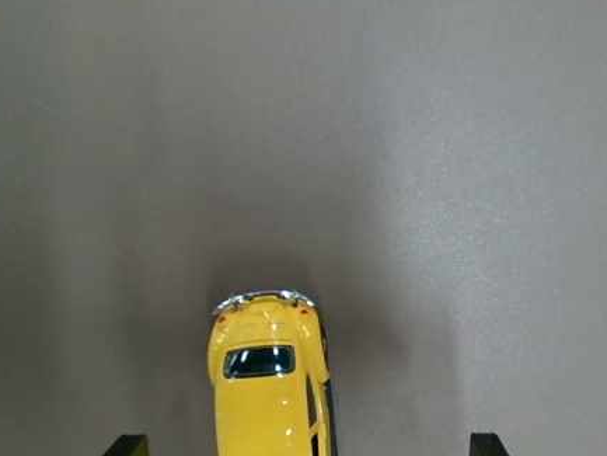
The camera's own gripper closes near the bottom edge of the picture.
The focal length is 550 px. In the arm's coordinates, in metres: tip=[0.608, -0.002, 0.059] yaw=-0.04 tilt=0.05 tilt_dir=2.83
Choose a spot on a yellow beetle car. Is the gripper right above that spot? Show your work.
Yellow beetle car: pixel (267, 362)
Spot straight below the gripper: (313, 434)
Error right in the image ~ -0.014 m
Error up in the image ~ 0.022 m
Image right, in the arm's axes = (cos(yaw), sin(yaw)) = (cos(-0.04), sin(-0.04)) = (0.999, -0.040)
Image up, in the arm's axes = (-sin(yaw), cos(yaw)) = (0.040, 0.999)
Move = error right * image right + error up * image up = -0.014 * (0.999, -0.040) + 0.022 * (0.040, 0.999) = (-0.013, 0.023) m
Goal = tip + move = (0.608, -0.002) + (-0.013, 0.023) = (0.595, 0.021) m
Distance to move = sqrt((-0.013)**2 + 0.023**2) = 0.026 m
Lined up (within 0.02 m)? 0.026 >= 0.02, so no
